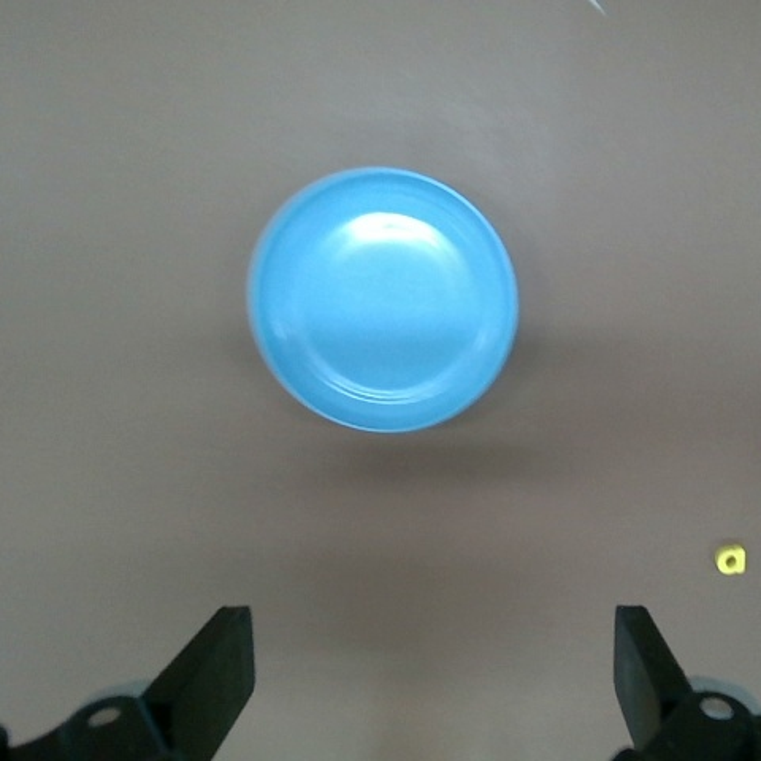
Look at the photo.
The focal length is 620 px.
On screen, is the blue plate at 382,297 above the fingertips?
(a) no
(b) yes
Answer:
b
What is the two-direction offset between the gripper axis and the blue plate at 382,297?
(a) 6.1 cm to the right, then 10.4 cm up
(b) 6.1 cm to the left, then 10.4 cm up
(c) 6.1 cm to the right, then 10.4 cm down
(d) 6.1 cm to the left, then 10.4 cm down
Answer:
b
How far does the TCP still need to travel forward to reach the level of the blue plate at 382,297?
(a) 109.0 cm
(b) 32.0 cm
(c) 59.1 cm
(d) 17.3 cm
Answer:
b
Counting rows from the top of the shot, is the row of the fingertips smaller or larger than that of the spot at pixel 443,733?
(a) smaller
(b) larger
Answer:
a
